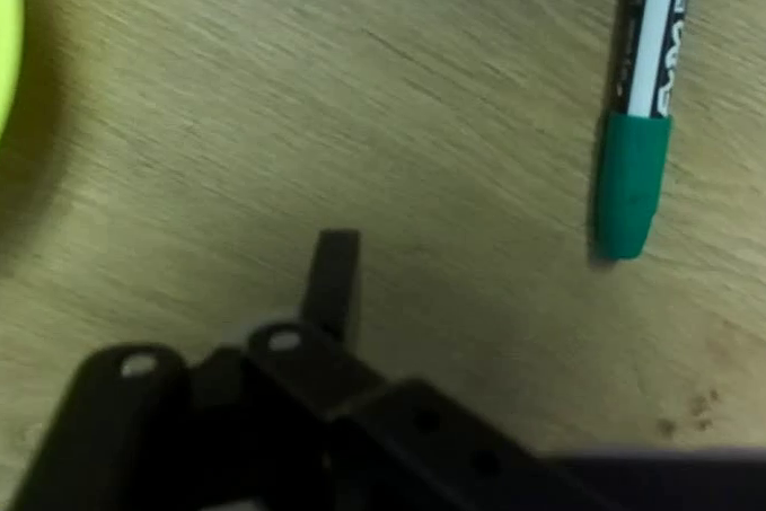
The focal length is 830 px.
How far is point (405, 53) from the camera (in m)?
0.285
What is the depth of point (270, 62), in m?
0.283
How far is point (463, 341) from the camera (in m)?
0.316
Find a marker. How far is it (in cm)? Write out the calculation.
Pixel: (635, 133)
Endpoints: (620, 61), (676, 70)
Apparent size = sqrt((676 - 620)^2 + (70 - 61)^2) = 57 px
Actual size: about 1.8 cm
Distance = focal length * actual size / apparent size = 830 * 1.8 / 57 = 26.2 cm
